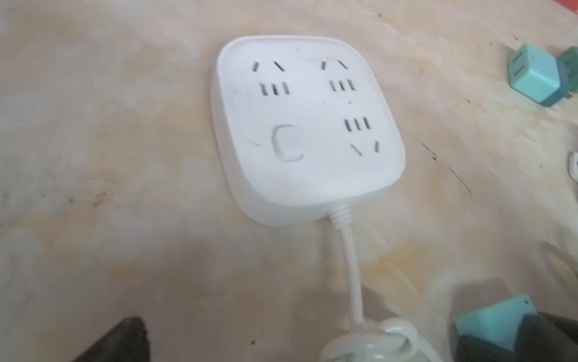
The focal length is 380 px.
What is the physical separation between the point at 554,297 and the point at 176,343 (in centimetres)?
22.8

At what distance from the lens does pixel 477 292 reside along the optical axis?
222 mm

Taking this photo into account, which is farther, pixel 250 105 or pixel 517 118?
pixel 517 118

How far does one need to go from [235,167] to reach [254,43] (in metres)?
0.07

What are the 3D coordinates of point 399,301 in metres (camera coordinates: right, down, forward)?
(0.060, 0.059, 0.205)

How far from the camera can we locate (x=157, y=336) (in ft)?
0.55

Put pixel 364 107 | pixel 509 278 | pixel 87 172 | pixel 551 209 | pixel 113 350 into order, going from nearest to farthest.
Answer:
pixel 113 350
pixel 87 172
pixel 364 107
pixel 509 278
pixel 551 209

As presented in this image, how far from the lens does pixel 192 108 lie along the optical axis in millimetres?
213

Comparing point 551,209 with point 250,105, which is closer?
point 250,105

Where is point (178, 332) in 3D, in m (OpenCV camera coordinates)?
(-0.044, 0.056, 0.171)

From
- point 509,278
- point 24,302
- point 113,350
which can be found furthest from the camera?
point 509,278

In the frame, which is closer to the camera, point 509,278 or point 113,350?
point 113,350

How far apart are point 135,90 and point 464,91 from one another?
9.71 inches

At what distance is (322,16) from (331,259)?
174mm

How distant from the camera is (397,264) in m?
0.21

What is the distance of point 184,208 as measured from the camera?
191 millimetres

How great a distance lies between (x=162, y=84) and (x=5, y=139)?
7.2cm

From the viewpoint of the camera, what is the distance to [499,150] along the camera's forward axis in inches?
11.02

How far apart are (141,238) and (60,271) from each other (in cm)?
3.0

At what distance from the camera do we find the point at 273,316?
0.18 m

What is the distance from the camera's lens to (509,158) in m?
0.28

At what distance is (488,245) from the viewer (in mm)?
239

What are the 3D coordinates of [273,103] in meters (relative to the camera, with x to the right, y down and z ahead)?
(-0.007, -0.038, 0.192)
